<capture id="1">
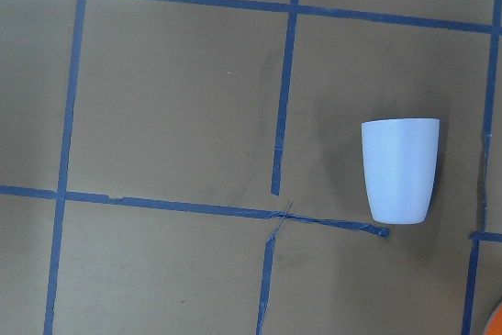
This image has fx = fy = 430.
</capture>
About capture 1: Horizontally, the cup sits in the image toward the right.
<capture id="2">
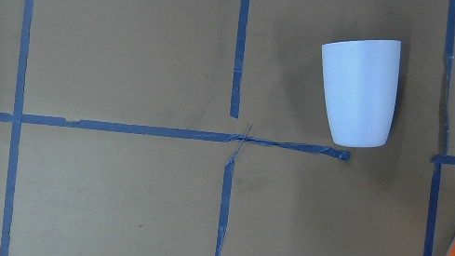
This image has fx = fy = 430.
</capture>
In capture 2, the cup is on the right.
